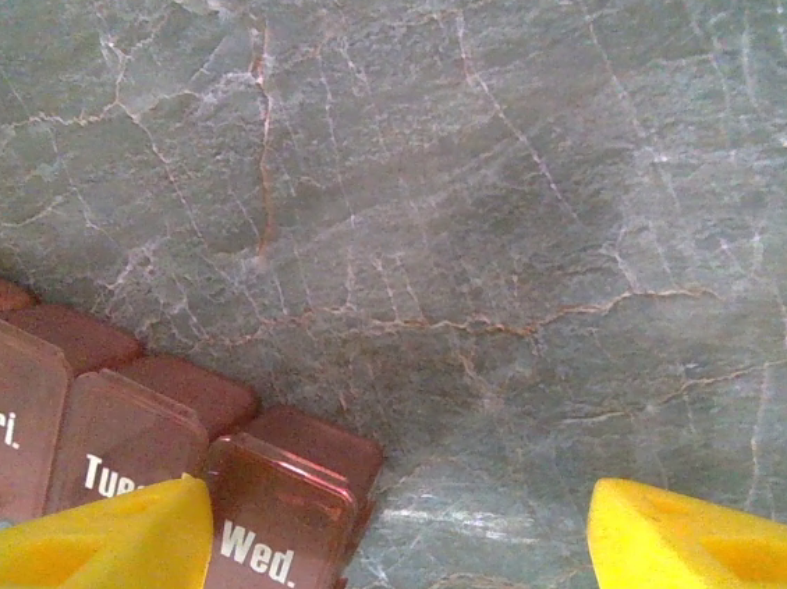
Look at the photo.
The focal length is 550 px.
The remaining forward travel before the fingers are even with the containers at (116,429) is 8 millimeters.
